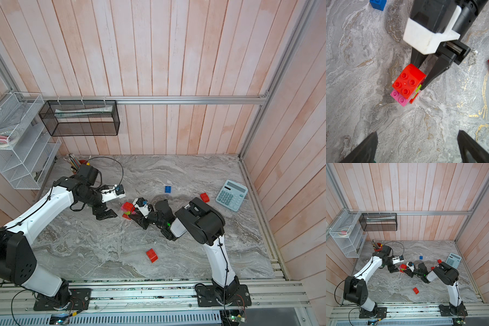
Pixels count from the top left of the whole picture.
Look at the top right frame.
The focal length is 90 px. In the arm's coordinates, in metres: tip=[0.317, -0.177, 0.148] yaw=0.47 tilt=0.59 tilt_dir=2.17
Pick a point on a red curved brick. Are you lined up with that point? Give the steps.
Red curved brick: at (408, 81)
Where the gripper would land: (422, 111)
Gap right in the image ~ -0.018 m
Gap up in the image ~ 0.061 m
Image right, in the arm's axes = (cos(yaw), sin(yaw)) = (cos(0.47), sin(0.47)) = (0.892, 0.453)
Image up, in the arm's axes = (-sin(yaw), cos(yaw)) = (-0.453, 0.892)
Move = gap right * image right + gap up * image up = -0.018 * (0.892, 0.453) + 0.061 * (-0.453, 0.892) = (-0.044, 0.046) m
Goal = tip + move = (0.317, -0.177) + (-0.044, 0.046) = (0.273, -0.131) m
Distance to move = sqrt((-0.044)**2 + 0.046**2) = 0.064 m
Lined up (within 0.02 m)? 0.064 >= 0.02, so no
